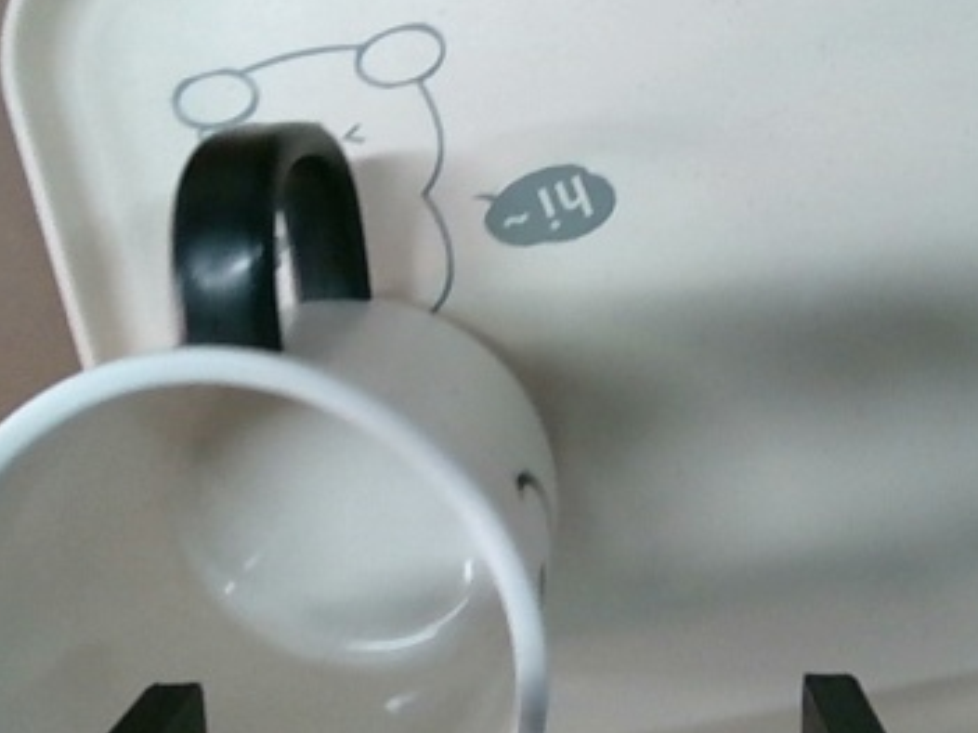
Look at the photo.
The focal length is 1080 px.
With respect to the cup at (285, 511), the tray at (918, 110) is positioned to the right in the frame.
In this photo, the way the tray at (918, 110) must go, left or right, to reach the black handle at (249, 176) is left.
In this shot, the vertical image direction of the cup at (285, 511) with respect to the black handle at (249, 176) is down.
Gripper direction (vertical, image) to get away from the tray at (918, 110): down.
